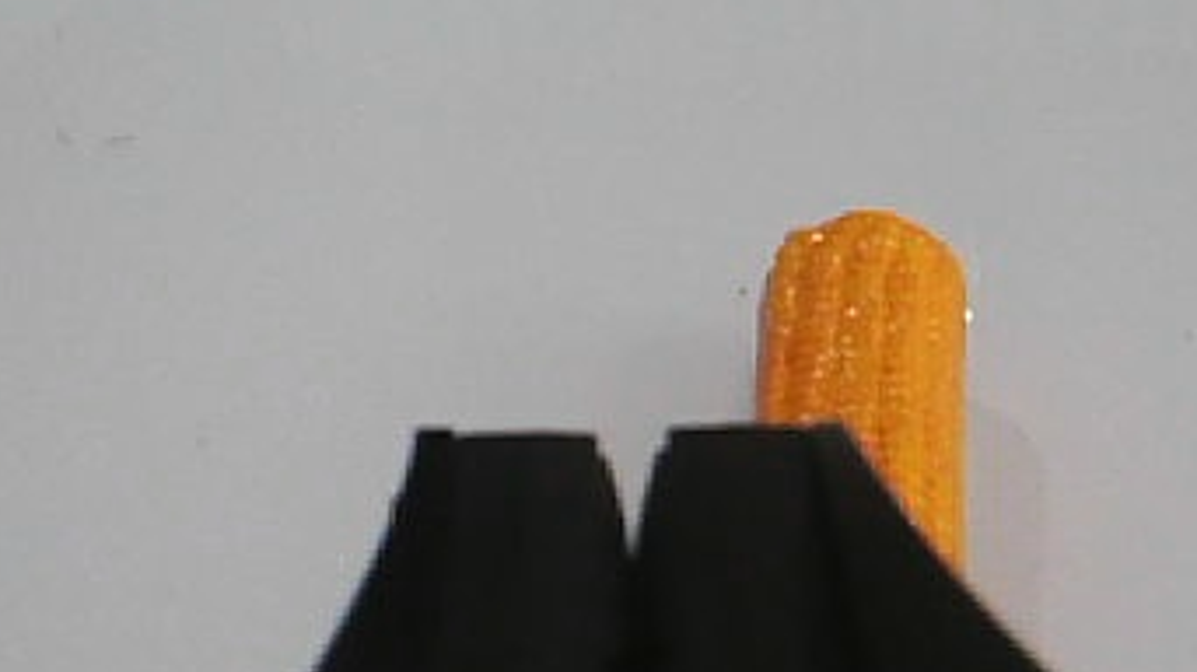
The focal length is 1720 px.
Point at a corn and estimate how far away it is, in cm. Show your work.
Position in the image: (866, 362)
Edges: (757, 392), (964, 392)
Apparent size = 964 - 757 = 207 px
Actual size ≈ 4.2 cm
Depth = focal length · actual size / apparent size = 1720 · 4.2 / 207 = 34.9 cm
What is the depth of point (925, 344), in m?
0.36
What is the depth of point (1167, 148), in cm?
48.5
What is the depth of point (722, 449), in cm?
11.3
